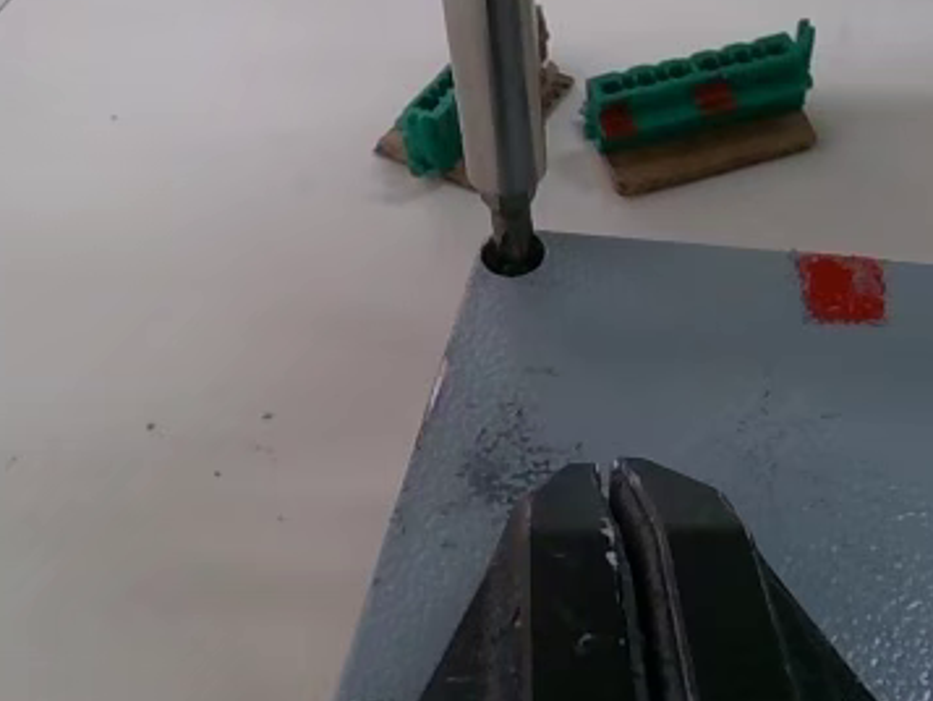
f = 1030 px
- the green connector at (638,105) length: 4.7cm.
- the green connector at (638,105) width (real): 1.4cm.
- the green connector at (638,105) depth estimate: 20.7cm.
